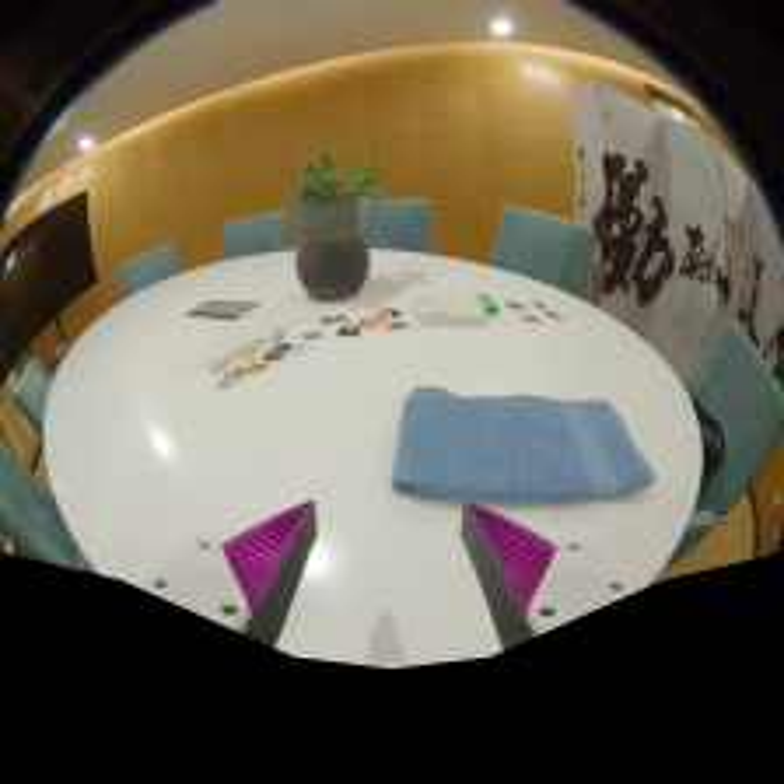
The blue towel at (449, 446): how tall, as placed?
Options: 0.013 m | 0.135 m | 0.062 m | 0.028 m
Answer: 0.028 m
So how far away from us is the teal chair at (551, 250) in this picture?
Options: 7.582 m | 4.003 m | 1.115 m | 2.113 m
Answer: 1.115 m
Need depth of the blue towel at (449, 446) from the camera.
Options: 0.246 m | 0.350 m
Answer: 0.350 m
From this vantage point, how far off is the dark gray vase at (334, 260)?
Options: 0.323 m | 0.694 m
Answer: 0.694 m
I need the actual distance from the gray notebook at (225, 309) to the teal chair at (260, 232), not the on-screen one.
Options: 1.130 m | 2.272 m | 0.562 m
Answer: 1.130 m
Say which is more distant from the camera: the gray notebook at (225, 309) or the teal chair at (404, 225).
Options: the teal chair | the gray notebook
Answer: the teal chair
